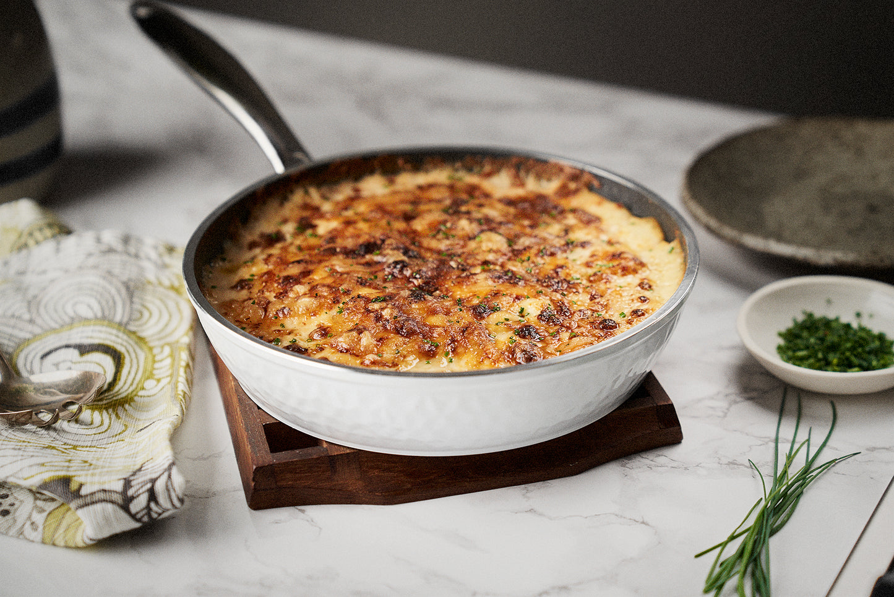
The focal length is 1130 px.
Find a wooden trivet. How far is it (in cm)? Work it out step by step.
Pixel: (423, 478)
Edge pixels: (240, 464), (680, 439)
Span in pixels = sqrt((680 - 240)**2 + (464 - 439)**2) = 441 px
Actual span ~ 20.4 cm
Distance = focal length * actual span / span in pixels = 1130 * 20.4 / 441 = 52.3 cm
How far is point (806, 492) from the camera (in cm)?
52.8
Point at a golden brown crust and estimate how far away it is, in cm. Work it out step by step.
Pixel: (445, 269)
Edge pixels: (206, 279), (681, 258)
Span in pixels = sqrt((681 - 206)**2 + (279 - 258)**2) = 475 px
Actual span ~ 24.1 cm
Distance = focal length * actual span / span in pixels = 1130 * 24.1 / 475 = 57.3 cm
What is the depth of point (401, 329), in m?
0.519
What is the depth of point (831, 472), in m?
0.538
